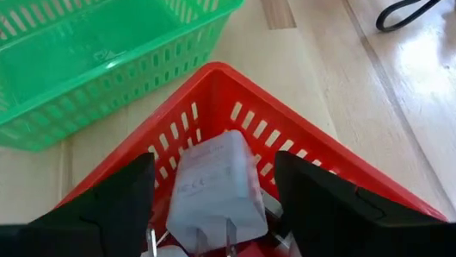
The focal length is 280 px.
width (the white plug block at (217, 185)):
0.039 m.
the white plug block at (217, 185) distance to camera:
0.118 m.
